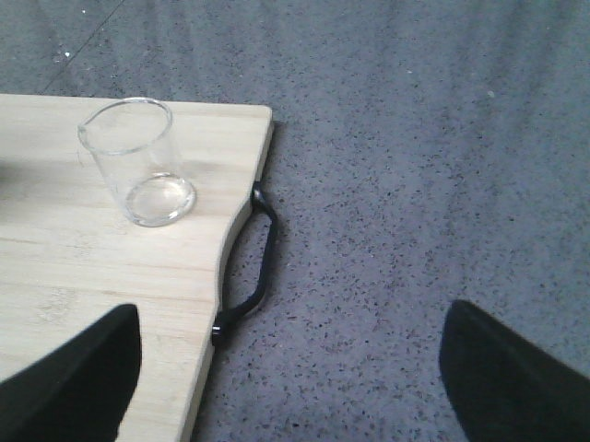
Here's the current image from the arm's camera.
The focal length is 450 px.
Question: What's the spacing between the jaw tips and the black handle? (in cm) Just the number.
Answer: 11.9

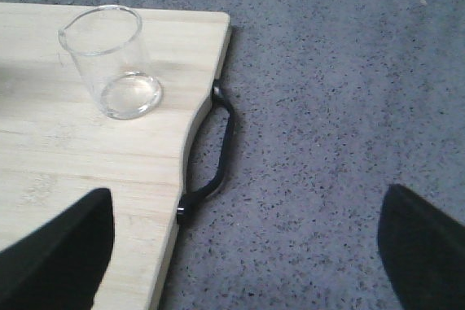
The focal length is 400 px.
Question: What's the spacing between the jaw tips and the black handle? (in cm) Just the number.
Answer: 11.8

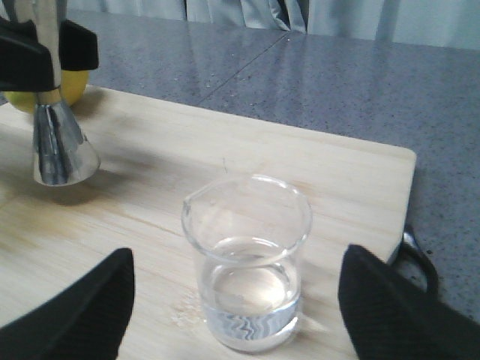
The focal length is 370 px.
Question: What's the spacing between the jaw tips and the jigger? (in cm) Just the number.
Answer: 15.6

